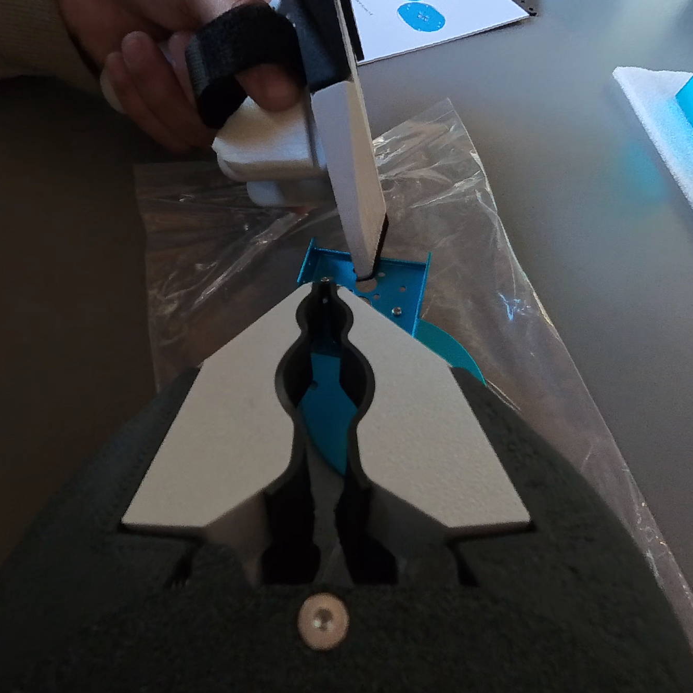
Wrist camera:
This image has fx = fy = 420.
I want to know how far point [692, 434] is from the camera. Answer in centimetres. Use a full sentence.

Seen from the camera, point [692, 434] lies at a depth of 19.3 cm.

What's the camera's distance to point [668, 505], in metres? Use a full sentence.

Relative to the camera, point [668, 505] sits at a depth of 0.179 m.

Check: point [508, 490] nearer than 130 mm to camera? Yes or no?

Yes

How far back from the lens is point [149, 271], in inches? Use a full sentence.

From where the picture was taken, point [149, 271] is about 7.3 in away.

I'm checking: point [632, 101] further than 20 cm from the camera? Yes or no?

Yes

